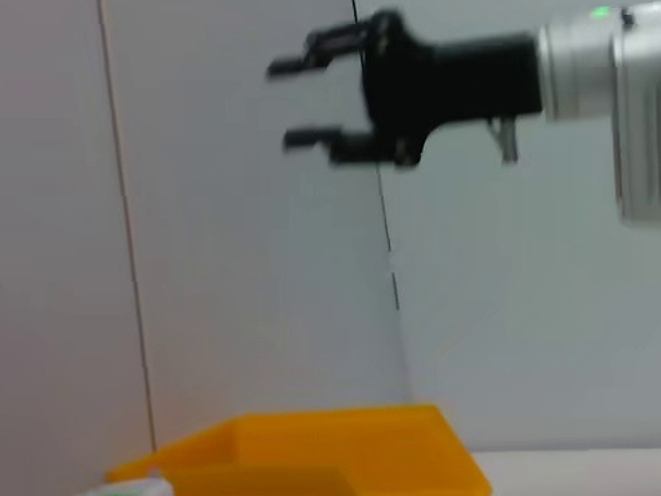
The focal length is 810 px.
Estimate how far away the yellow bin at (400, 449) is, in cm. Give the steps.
Actual span ≈ 21.8 cm
Edges: (158, 451), (465, 451)
Span in pixels = 465 − 158 = 307 px
Depth = focal length × actual span / span in pixels = 810 × 21.8 / 307 = 57.5 cm
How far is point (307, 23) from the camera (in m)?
0.877
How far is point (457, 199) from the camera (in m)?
0.927
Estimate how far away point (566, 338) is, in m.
0.882
